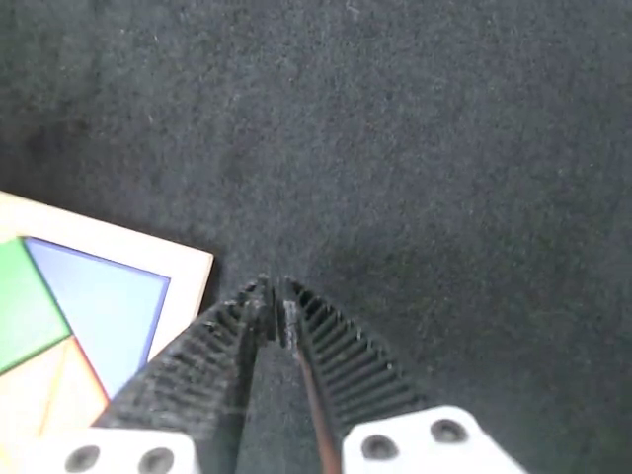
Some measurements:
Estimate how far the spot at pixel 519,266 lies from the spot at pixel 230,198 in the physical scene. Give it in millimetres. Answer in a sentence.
The actual distance between the spot at pixel 230,198 and the spot at pixel 519,266 is close to 104mm.
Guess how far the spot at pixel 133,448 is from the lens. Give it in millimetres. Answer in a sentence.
The camera is separated from the spot at pixel 133,448 by 72mm.
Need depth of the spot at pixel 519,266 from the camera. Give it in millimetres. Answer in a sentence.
In camera coordinates, the spot at pixel 519,266 has a depth of 159mm.
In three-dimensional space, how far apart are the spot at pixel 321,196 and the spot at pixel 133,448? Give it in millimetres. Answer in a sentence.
Between the spot at pixel 321,196 and the spot at pixel 133,448, the distance is 102mm.
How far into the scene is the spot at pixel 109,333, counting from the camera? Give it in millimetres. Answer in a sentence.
The image puts the spot at pixel 109,333 at a depth of 147mm.
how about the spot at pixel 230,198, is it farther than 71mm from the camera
yes
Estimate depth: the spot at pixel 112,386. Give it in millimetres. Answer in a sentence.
Looking through the camera, the spot at pixel 112,386 is about 146mm away.
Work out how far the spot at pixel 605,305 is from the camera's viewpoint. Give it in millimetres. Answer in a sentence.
The camera is separated from the spot at pixel 605,305 by 159mm.
